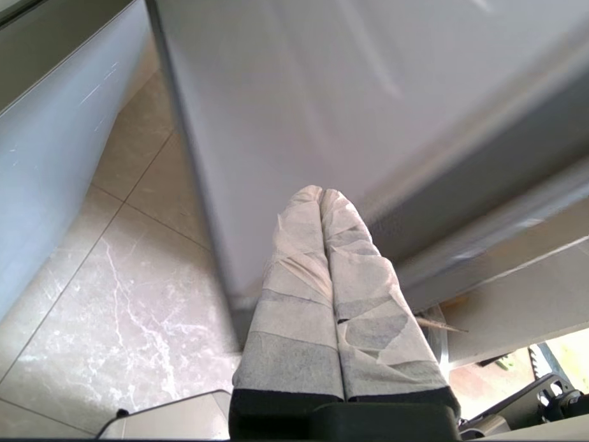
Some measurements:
Q1. Please report the distance between the lens and pixel (120, 138).
A1. Roughly 52 inches.

Q2. How far is pixel (78, 269) away from pixel (76, 404)?
A2. Roughly 13 inches.

Q3. From where this photo was taken, how far away is pixel (78, 227)?
A3. Roughly 44 inches.

